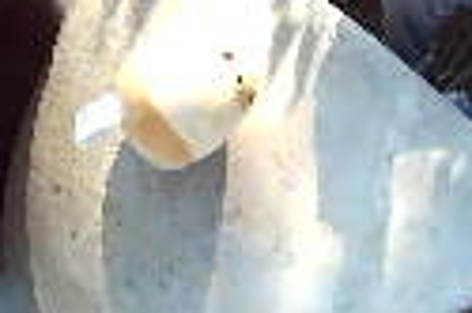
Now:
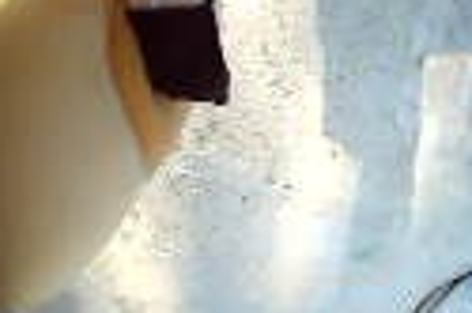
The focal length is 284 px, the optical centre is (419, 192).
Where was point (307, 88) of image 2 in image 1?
[306, 183]
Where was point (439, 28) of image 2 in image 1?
[407, 130]
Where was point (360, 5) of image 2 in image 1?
[345, 119]
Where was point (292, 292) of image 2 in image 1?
out of view
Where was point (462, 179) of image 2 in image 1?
[428, 247]
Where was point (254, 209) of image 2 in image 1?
[264, 271]
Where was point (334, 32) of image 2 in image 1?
[325, 141]
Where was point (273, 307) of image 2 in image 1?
out of view
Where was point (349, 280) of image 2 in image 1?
out of view
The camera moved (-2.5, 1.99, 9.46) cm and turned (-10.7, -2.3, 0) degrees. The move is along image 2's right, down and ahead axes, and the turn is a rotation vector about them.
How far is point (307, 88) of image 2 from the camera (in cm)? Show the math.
Same point in image 1: (306, 183)
Lens distortion: too large to triangulate
Depth ≈ 23.0 cm
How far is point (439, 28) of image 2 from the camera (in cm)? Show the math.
Same point in image 1: (407, 130)
Lens distortion: too large to triangulate
Depth ≈ 29.0 cm
